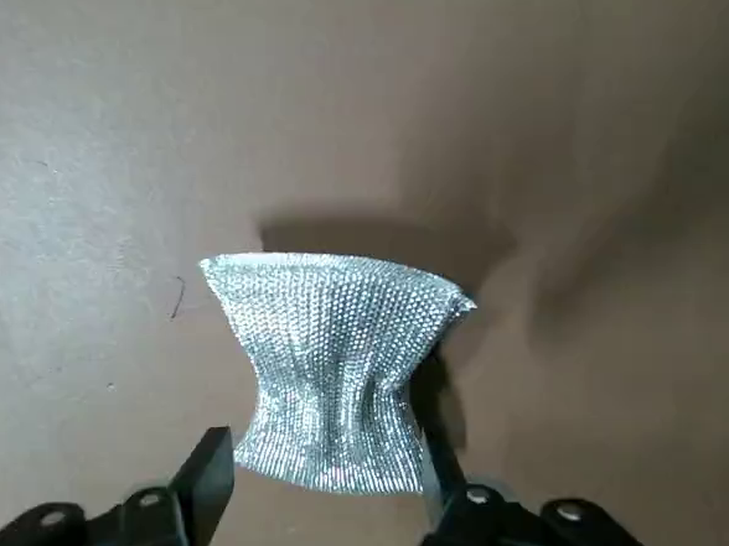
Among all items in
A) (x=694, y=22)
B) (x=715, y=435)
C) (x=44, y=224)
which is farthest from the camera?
(x=715, y=435)

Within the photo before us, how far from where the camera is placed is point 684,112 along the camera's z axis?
0.509ft

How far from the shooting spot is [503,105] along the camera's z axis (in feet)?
0.514

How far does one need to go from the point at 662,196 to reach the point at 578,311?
5.1 centimetres

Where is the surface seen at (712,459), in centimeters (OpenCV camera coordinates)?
(15.8, 8.5, 21.9)

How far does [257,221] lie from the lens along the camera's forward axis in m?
0.178

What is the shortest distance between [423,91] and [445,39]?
0.016 metres

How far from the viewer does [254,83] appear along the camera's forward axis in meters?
0.157

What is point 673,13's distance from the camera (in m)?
0.143

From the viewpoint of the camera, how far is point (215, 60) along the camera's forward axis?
6.07 inches

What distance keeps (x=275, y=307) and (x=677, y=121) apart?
14.4 centimetres

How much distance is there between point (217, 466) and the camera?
134mm

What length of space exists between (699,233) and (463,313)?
89 mm

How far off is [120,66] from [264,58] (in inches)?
1.90

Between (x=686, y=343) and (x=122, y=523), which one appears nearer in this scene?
(x=122, y=523)

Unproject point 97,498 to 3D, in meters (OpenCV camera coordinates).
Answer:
(-0.143, 0.121, 0.252)

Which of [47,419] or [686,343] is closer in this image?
[686,343]

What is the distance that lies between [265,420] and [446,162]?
11.7 centimetres

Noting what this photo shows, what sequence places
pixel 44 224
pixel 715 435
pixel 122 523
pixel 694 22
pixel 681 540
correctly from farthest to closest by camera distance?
pixel 681 540 → pixel 715 435 → pixel 44 224 → pixel 694 22 → pixel 122 523

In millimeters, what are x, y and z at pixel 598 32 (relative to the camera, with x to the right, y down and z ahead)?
(71, -73, 146)

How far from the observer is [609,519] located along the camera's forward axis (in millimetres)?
95

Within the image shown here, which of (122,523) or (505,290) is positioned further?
(505,290)

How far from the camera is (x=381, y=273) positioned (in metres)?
0.154
